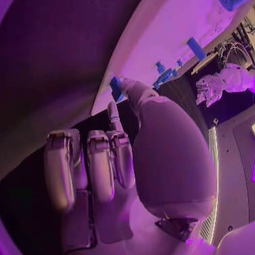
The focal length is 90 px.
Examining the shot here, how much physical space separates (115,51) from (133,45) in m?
0.024

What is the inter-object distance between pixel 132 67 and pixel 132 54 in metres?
0.025

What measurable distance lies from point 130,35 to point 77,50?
48mm

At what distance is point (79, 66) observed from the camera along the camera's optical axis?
7.6cm

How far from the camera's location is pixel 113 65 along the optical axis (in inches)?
3.81

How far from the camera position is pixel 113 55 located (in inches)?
3.49

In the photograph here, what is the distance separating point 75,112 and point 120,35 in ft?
0.395

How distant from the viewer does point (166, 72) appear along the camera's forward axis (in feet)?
0.805

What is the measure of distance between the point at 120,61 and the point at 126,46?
0.016 m

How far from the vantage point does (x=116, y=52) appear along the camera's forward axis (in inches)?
3.33

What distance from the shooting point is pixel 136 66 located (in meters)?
0.109

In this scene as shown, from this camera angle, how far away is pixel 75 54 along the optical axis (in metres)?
0.062

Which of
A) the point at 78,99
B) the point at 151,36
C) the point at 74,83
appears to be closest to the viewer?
the point at 151,36

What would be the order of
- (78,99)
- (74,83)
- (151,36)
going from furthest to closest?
(78,99)
(74,83)
(151,36)

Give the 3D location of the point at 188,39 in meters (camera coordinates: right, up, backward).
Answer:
(0.100, 0.120, -0.101)

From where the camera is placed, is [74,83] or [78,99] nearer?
[74,83]

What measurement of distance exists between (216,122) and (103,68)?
313.9 cm

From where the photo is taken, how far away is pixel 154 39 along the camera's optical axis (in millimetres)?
74

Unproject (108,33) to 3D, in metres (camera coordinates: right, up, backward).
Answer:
(-0.019, 0.066, -0.063)

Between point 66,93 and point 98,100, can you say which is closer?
point 66,93

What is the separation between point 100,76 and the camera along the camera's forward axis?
0.366 feet

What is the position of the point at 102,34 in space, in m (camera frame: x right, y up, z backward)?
(-0.024, 0.063, -0.061)
